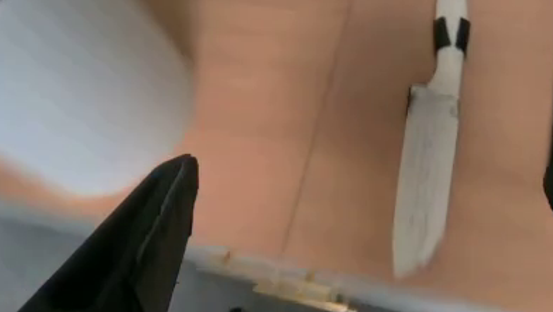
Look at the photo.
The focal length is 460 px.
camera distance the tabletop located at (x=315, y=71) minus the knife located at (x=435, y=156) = 56 millimetres
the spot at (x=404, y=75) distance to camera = 373 millimetres
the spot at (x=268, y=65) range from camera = 407 millimetres
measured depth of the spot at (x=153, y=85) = 387 millimetres
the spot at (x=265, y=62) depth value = 409 millimetres
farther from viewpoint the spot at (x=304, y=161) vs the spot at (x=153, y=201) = The spot at (x=304, y=161)
